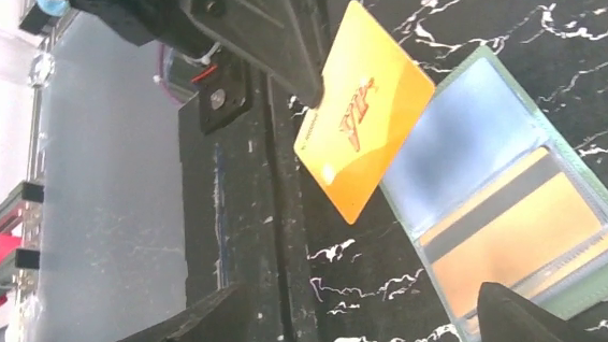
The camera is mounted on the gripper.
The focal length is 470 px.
A puck slides from the card holder near <511, 218> horizontally toward the left border of the image. Will it go over the image's central vertical line?
yes

To tow the card holder near <511, 218> further from the centre of the photo, which side of it should the rope be tied to, right or left?
right

